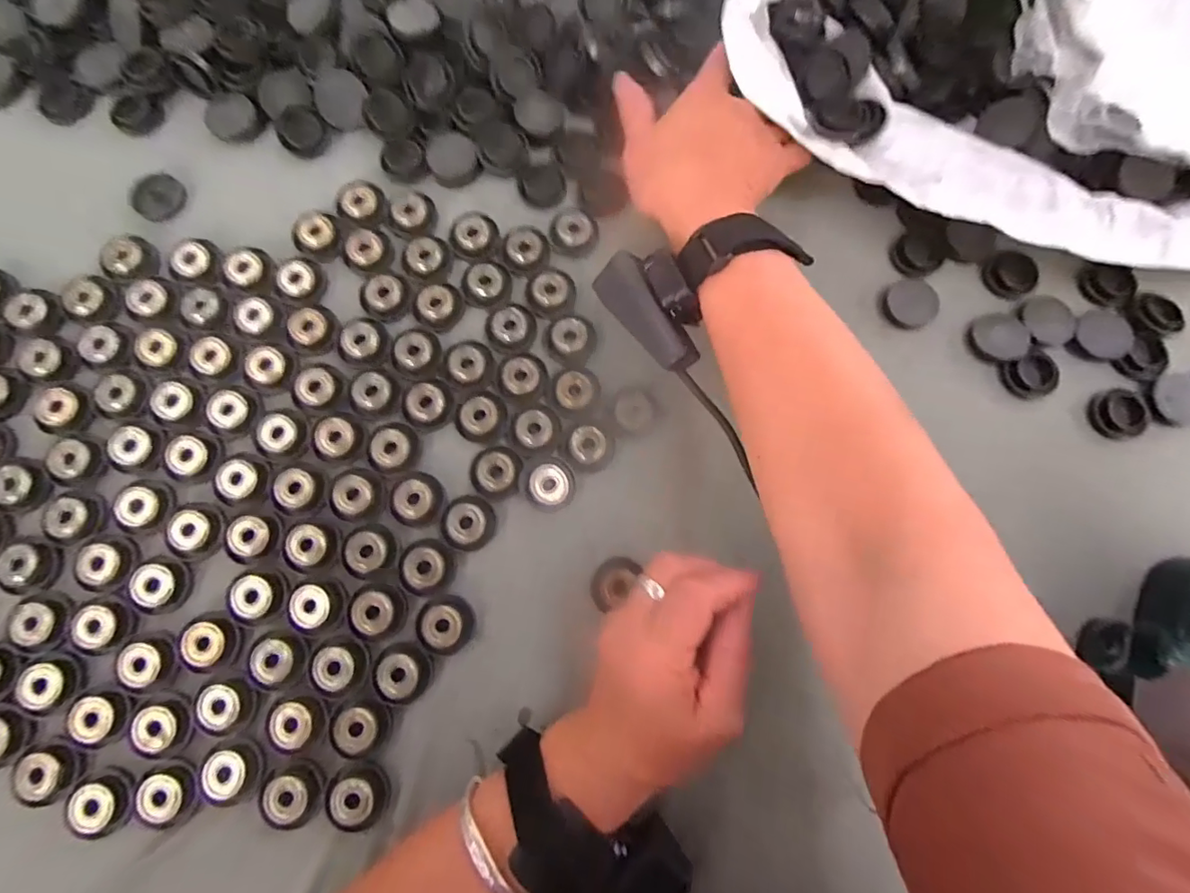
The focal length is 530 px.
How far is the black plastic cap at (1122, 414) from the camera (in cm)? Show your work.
Opposite edges: (1085, 416), (1151, 416)
Physical size ≈ 4.1 cm
Size in the image = 1151 - 1085 = 66 px
Distance from the camera = focal length * physical size / size in the image = 530 * 4.1 / 66 = 32.9 cm
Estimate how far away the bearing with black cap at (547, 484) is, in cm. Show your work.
Opposite edges: (525, 484), (575, 485)
Physical size ≈ 3.0 cm
Size in the image = sqrt((575 - 525)^2 + (485 - 484)^2) = 50 px
Distance from the camera = focal length * physical size / size in the image = 530 * 3.0 / 50 = 31.8 cm
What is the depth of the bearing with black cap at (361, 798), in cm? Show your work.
Opposite edges: (358, 764), (358, 832)
Physical size ≈ 3.6 cm
Size in the image = 832 - 764 = 68 px
Distance from the camera = focal length * physical size / size in the image = 530 * 3.6 / 68 = 28.1 cm
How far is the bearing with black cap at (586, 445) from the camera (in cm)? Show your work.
Opposite edges: (564, 448), (614, 448)
Physical size ≈ 3.0 cm
Size in the image = 614 - 564 = 50 px
Distance from the camera = focal length * physical size / size in the image = 530 * 3.0 / 50 = 31.8 cm
